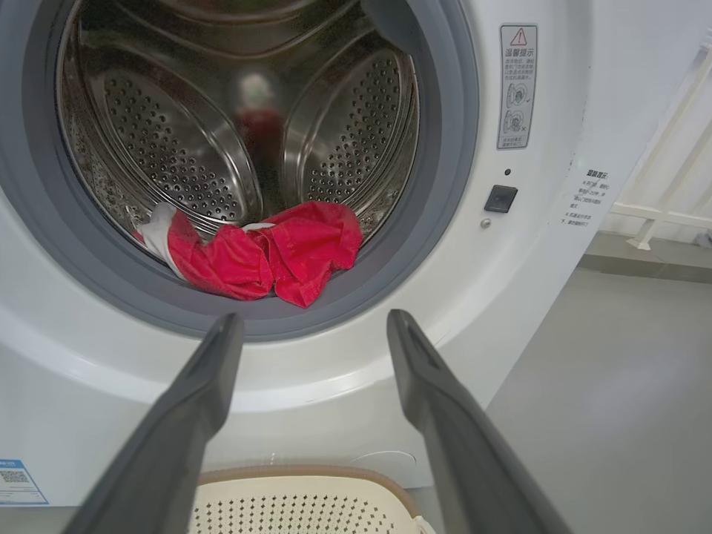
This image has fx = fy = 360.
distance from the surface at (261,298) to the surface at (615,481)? 75.9cm
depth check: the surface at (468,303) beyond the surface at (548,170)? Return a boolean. true
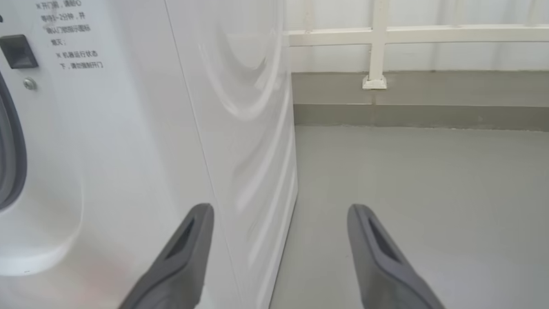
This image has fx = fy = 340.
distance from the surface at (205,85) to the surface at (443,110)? 92.5cm
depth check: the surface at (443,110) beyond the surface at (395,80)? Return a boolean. false
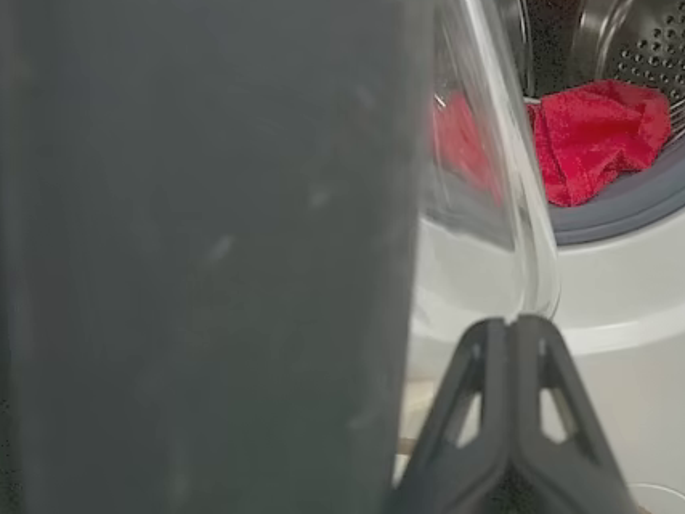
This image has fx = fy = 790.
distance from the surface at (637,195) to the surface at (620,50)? 37.0cm
